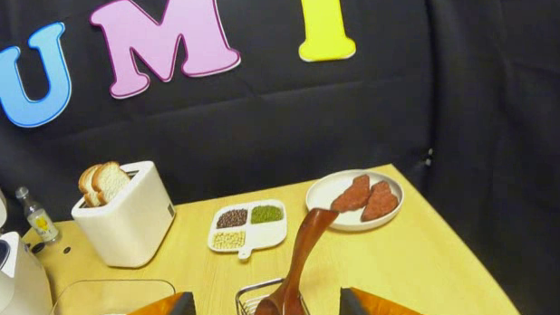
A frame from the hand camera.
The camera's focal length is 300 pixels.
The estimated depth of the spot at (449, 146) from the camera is 31.1 inches.
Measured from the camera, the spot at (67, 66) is 23.7 inches away.
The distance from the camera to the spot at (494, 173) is 26.2 inches.
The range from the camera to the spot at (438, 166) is 33.2 inches.
